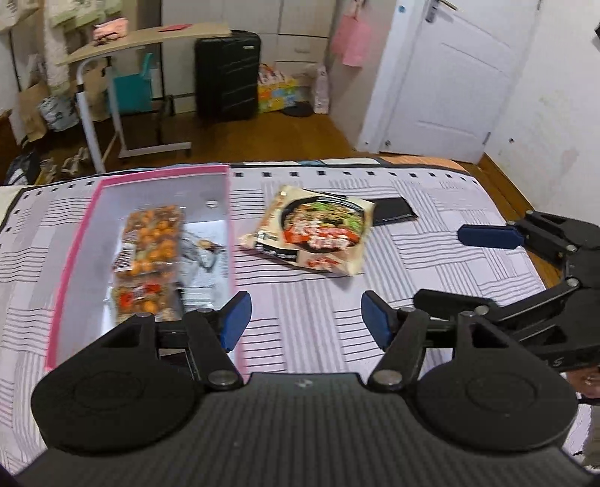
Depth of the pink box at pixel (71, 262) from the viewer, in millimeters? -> 242
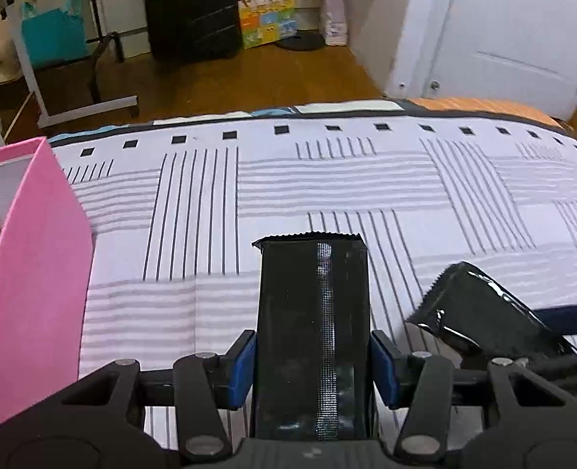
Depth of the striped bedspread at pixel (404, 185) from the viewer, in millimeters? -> 330
